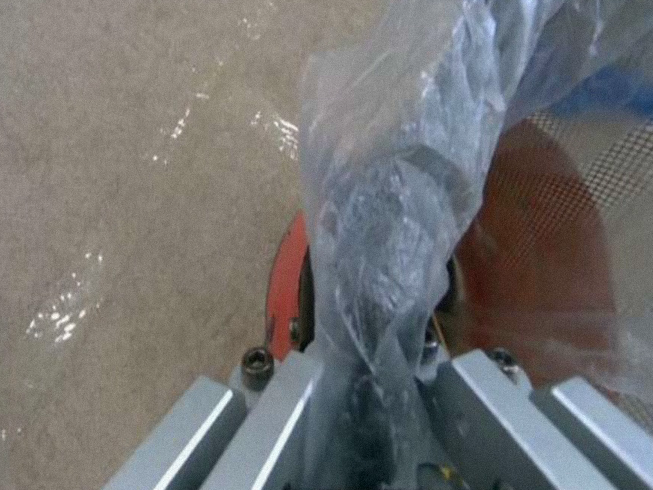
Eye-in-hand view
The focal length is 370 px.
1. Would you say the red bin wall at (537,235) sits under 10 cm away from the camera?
No.
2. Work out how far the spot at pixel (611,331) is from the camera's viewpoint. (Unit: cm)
18.9
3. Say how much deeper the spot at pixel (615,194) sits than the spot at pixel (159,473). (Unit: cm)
12.0
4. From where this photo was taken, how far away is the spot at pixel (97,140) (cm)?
41.8
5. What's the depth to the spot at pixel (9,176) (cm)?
37.8
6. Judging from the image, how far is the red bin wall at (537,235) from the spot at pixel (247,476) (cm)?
20.9
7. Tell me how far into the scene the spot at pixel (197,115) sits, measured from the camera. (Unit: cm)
46.8
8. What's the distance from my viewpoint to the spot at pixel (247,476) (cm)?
6.4
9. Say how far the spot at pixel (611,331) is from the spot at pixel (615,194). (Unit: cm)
5.2
